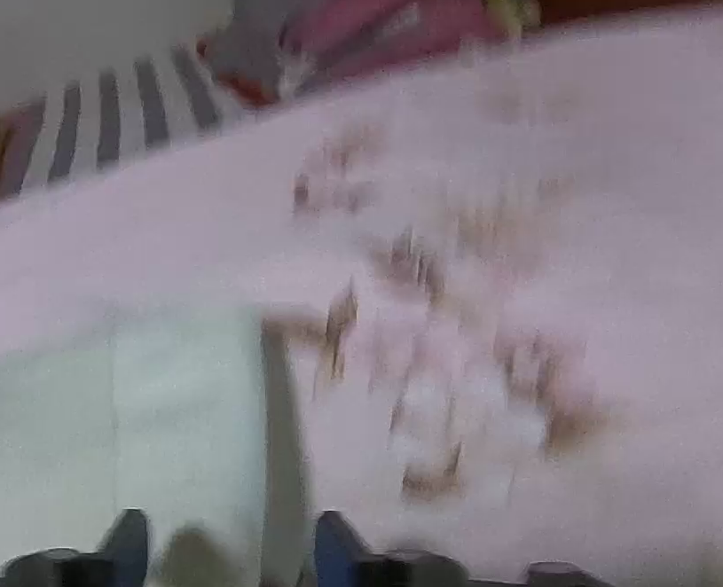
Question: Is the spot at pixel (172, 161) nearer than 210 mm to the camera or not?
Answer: nope

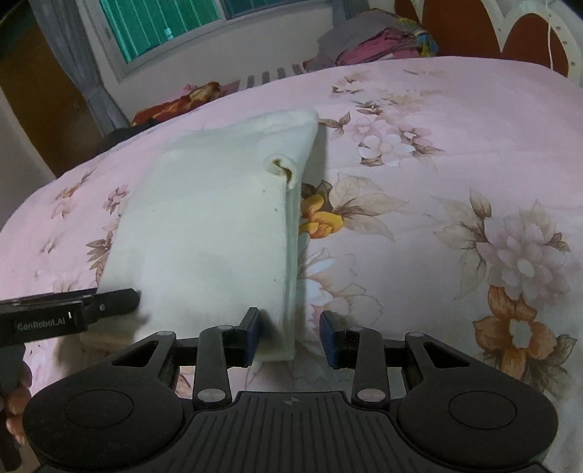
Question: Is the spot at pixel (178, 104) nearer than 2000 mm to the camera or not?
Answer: yep

